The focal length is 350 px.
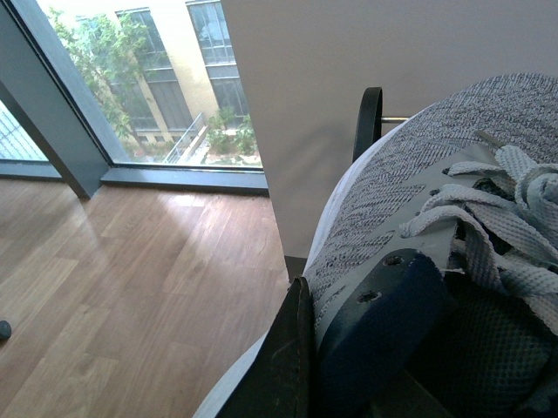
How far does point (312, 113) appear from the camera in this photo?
1.911ft

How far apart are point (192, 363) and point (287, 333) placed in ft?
2.953

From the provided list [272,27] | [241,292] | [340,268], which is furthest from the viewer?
[241,292]

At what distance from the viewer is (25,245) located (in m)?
1.370

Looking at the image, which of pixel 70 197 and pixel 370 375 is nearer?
pixel 370 375

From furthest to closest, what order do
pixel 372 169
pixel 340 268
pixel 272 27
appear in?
pixel 272 27, pixel 372 169, pixel 340 268

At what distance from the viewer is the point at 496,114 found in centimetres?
13.2

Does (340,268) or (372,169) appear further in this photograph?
(372,169)

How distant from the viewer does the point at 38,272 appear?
4.055ft

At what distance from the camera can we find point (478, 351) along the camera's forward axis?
0.276 feet

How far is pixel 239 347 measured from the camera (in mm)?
877

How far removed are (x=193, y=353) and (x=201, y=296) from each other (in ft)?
0.564

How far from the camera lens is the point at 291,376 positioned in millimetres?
65

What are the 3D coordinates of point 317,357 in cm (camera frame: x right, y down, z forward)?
(0.8, 3.0, 7.2)

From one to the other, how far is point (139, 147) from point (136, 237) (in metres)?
0.506

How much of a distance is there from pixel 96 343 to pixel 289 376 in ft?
3.587

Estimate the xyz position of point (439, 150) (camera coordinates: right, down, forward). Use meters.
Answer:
(0.059, -0.023, 0.126)

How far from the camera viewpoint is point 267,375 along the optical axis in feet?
0.211

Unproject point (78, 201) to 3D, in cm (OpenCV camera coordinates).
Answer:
(-88.8, -5.4, 153.5)

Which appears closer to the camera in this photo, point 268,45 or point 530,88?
point 530,88

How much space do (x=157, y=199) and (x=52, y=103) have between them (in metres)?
0.556

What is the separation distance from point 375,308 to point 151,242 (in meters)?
1.270

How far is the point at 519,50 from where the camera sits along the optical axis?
1.419 feet
